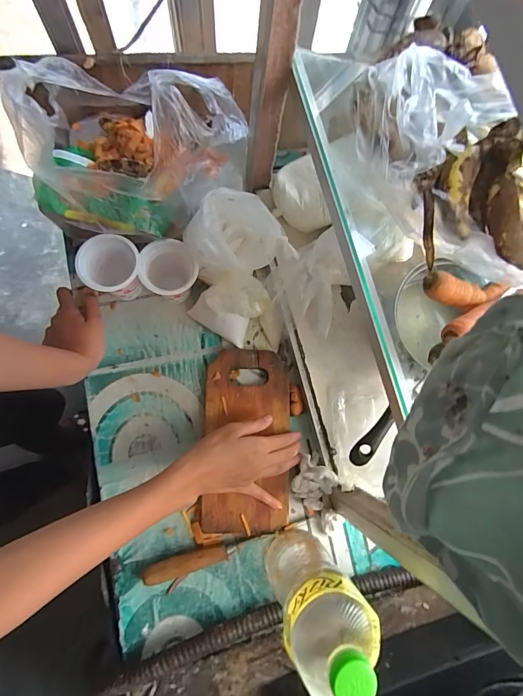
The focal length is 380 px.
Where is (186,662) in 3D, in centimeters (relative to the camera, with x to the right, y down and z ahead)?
(-8.4, 35.8, 44.0)

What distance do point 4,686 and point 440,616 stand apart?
1.236 m

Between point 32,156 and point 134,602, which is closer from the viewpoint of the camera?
point 32,156

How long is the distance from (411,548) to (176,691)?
1.181 ft

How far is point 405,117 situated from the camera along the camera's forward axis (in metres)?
0.302

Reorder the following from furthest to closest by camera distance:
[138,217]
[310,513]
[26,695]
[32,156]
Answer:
1. [26,695]
2. [310,513]
3. [138,217]
4. [32,156]

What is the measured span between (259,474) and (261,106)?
1.350ft

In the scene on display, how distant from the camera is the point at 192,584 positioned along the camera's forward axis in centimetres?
47.9

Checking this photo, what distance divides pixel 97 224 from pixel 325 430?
0.379 meters

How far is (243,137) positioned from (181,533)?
51.1 centimetres

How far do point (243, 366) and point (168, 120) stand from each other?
0.986 ft

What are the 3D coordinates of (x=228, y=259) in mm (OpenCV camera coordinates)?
(-36, -100, 427)

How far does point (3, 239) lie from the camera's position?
1.334 metres

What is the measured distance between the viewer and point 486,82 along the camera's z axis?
1.036 ft

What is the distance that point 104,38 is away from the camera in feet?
1.600

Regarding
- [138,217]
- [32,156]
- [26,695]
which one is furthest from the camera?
[26,695]

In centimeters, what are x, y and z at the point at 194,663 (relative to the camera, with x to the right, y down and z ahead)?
(-7.7, 36.7, 44.9)

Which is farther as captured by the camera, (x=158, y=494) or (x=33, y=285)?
(x=33, y=285)

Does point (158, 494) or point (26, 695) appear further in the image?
point (26, 695)

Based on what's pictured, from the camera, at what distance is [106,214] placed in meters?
0.436

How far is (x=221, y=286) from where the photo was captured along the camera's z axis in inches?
19.83

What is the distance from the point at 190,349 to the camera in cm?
53.0

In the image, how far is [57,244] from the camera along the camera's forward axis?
4.401 feet
